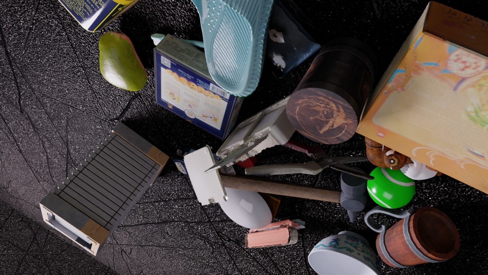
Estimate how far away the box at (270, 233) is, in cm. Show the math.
Opposite edges: (246, 233), (304, 228)
True size ≈ 13.3 cm
Size in pixels = √((304 − 246)² + (233 − 228)²) = 58 px
Focal length ≈ 350 px
Depth = focal length × true size ÷ size in pixels = 350 × 13.3 ÷ 58 = 80.3 cm
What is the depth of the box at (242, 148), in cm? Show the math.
Opposite edges: (192, 187), (293, 127)
True size ≈ 17.0 cm
Size in pixels = √((293 − 192)² + (187 − 127)²) = 117 px
Depth = focal length × true size ÷ size in pixels = 350 × 17.0 ÷ 117 = 50.9 cm
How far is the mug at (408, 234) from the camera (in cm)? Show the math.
Opposite edges: (366, 225), (456, 227)
True size ≈ 14.7 cm
Size in pixels = √((456 − 366)² + (227 − 225)²) = 90 px
Depth = focal length × true size ÷ size in pixels = 350 × 14.7 ÷ 90 = 57.2 cm
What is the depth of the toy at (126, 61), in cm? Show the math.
Opposite edges: (106, 32), (135, 91)
True size ≈ 11.6 cm
Size in pixels = √((135 − 106)² + (91 − 32)²) = 66 px
Depth = focal length × true size ÷ size in pixels = 350 × 11.6 ÷ 66 = 61.5 cm
